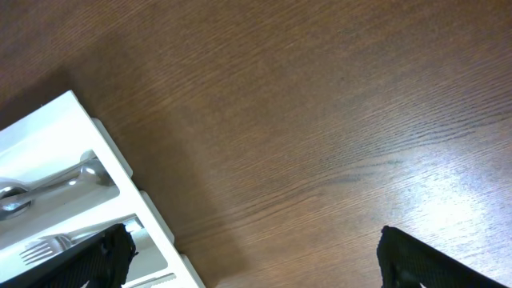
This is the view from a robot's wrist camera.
Is the gripper currently to the right of the spoon near (93, 174), so that it must move left?
=> yes
Along the tool's pointing axis, how far past the tip is the spoon near (93, 174)?
=> 0.223 meters
